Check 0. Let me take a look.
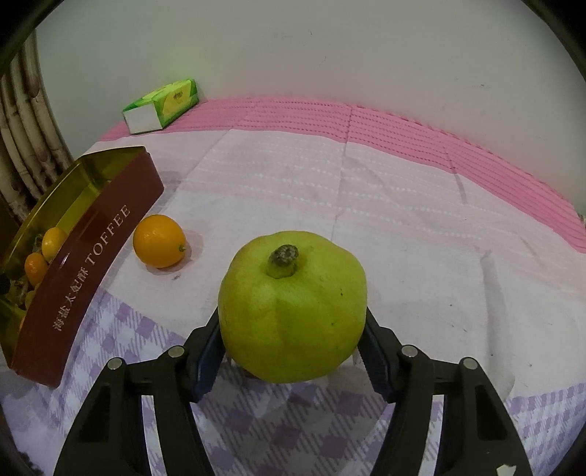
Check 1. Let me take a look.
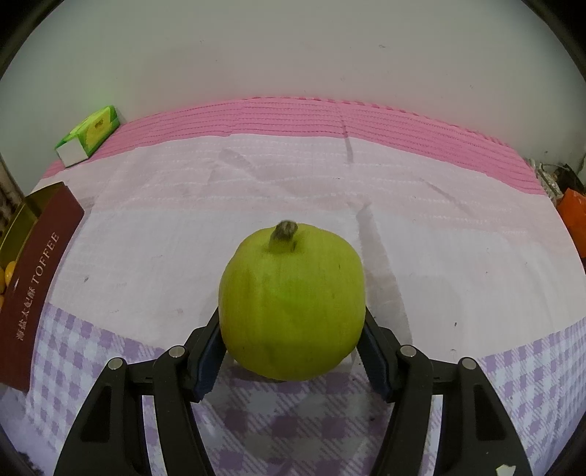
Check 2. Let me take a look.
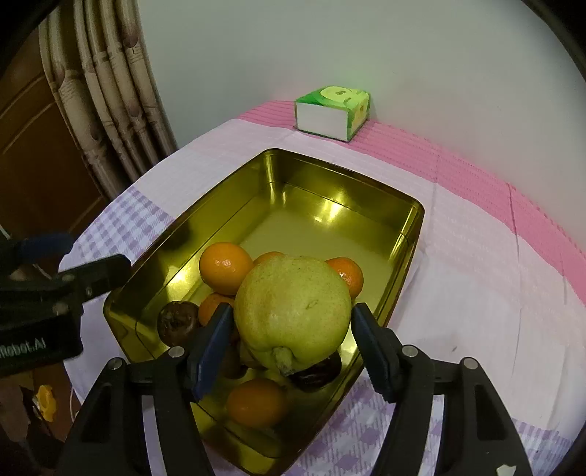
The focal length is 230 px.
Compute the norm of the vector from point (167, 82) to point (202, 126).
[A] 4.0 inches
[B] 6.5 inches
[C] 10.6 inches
[C]

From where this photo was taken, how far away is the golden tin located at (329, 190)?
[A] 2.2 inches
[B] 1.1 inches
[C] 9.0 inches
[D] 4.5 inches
[C]

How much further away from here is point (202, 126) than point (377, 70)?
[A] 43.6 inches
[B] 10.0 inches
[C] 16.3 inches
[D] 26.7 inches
[C]

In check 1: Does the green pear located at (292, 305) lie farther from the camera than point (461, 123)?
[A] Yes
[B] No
[B]

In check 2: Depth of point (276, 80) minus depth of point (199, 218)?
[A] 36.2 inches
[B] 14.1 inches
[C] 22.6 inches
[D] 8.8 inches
[D]

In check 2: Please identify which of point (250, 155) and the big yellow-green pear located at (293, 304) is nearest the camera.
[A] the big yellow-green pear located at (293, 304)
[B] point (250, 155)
[A]

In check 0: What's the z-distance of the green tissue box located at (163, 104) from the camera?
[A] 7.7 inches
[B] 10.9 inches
[B]

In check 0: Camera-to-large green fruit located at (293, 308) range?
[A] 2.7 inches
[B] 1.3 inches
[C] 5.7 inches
[A]

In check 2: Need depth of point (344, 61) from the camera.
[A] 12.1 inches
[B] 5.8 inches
[A]

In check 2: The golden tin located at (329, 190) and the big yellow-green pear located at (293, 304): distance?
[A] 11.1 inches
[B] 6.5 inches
[B]

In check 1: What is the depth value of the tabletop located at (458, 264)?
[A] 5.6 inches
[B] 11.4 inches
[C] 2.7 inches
[A]

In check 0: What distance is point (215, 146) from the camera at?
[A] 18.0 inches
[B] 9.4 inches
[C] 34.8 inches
[B]

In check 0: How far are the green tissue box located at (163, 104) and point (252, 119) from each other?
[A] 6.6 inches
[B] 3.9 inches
[A]

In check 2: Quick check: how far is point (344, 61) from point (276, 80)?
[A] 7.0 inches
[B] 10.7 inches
[A]

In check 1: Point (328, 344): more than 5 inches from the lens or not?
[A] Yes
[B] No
[B]

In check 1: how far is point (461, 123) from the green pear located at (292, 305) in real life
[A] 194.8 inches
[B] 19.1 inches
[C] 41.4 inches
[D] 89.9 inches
[B]

